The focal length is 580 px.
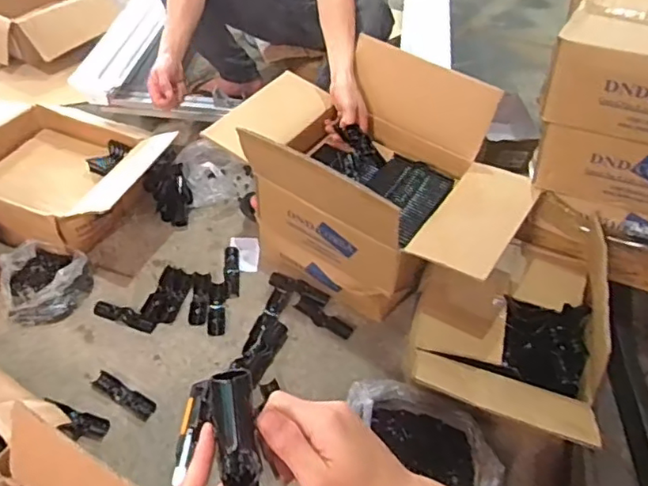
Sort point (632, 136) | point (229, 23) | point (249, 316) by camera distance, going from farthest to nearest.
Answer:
point (229, 23) > point (249, 316) > point (632, 136)

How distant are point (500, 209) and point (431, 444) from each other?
0.40 metres

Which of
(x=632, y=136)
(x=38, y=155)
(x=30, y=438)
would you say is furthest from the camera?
(x=38, y=155)

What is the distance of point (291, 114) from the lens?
1.17 metres

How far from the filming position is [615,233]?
1.01m

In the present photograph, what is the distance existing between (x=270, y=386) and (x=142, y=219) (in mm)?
511

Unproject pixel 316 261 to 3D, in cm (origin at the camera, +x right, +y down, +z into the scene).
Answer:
(-1.4, 3.5, 110.9)

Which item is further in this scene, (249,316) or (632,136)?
(249,316)

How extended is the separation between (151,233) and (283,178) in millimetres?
452

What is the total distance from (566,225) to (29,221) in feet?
3.37

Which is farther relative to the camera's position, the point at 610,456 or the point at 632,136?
the point at 610,456

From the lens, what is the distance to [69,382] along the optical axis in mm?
1049

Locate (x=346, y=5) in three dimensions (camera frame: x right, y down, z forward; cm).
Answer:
(4.3, -46.6, 114.7)

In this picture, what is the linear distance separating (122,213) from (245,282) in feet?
1.10

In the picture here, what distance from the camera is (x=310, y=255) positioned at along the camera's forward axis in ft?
3.65

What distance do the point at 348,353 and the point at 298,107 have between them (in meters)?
0.50

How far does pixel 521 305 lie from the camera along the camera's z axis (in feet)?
3.30

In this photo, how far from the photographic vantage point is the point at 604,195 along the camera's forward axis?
96.9 centimetres

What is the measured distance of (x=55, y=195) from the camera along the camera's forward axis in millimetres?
1218

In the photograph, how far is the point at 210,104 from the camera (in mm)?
1345

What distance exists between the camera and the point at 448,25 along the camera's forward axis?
1.53 meters

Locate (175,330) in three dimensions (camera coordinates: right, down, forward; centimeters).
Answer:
(-28.5, 16.8, 111.8)
